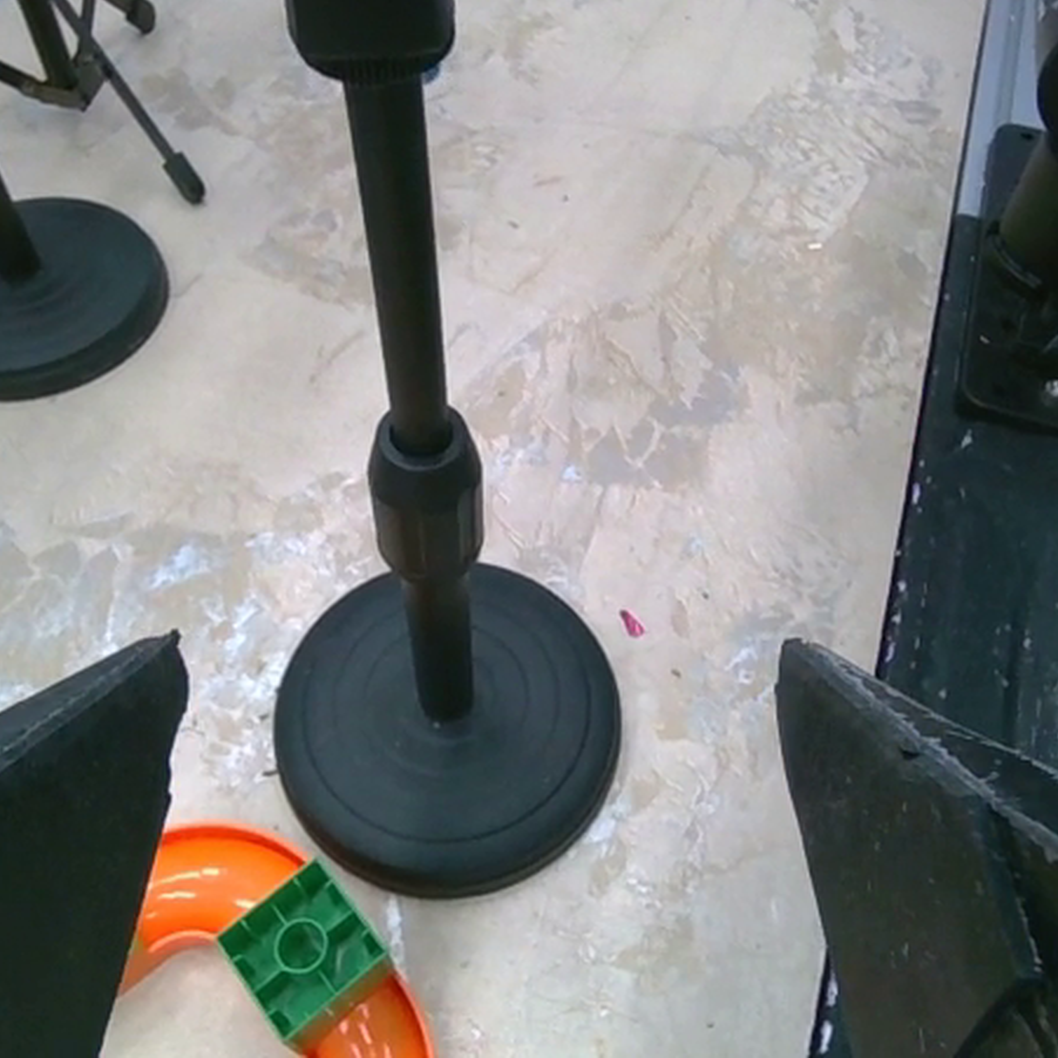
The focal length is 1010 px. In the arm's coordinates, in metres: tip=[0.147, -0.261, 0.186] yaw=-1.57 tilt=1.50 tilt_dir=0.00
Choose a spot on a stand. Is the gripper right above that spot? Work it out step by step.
Stand: at (446, 700)
Spot straight below the gripper: (504, 962)
Error right in the image ≈ -0.017 m
Error up in the image ≈ 0.063 m
Image right, in the arm's axes = (cos(yaw), sin(yaw)) = (cos(-1.57), sin(-1.57)) = (0.001, -1.000)
Image up, in the arm's axes = (-sin(yaw), cos(yaw)) = (1.000, 0.001)
Move = error right × image right + error up × image up = -0.017 × (0.001, -1.000) + 0.063 × (1.000, 0.001) = (0.063, 0.017) m
New position = tip + move = (0.147, -0.261) + (0.063, 0.017) = (0.210, -0.244) m
Length of the move = √(0.063² + 0.017²) = 0.065 m
Lined up (within 0.02 m)? 0.065 ≥ 0.02, so no
